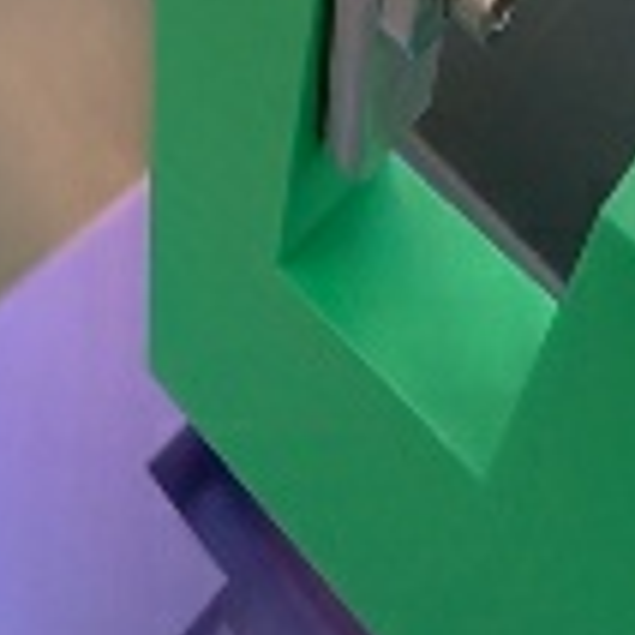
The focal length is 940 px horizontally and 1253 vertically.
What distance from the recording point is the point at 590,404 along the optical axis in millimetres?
117

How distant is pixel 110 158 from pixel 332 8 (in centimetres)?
28.0

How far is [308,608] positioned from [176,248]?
0.16m

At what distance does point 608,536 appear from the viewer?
4.94 inches

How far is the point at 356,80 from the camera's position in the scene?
0.12 meters

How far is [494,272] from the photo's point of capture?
0.514 feet

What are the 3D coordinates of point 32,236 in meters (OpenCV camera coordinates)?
(-0.113, -0.024, 0.363)

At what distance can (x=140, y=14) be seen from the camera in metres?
0.43

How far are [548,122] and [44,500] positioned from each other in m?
0.24

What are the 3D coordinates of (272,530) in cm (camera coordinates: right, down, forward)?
(-1.5, 5.2, 31.3)

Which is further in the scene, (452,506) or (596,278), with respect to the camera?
(452,506)

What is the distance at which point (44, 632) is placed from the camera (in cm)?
24.6

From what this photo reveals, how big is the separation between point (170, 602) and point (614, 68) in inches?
8.97

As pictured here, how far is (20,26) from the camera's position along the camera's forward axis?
0.41 meters

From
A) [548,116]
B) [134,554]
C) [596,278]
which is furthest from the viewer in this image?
[548,116]

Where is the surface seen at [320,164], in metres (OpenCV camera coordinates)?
(0.000, -0.018, 0.143)

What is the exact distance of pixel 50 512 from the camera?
26.0 cm

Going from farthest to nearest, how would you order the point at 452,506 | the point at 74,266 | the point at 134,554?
the point at 74,266, the point at 134,554, the point at 452,506

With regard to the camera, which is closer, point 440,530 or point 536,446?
point 536,446

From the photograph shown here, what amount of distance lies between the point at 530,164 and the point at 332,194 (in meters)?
0.27

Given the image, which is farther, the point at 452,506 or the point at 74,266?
the point at 74,266

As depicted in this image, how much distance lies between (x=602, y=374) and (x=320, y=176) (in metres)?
0.05

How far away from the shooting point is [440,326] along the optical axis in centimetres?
14.8
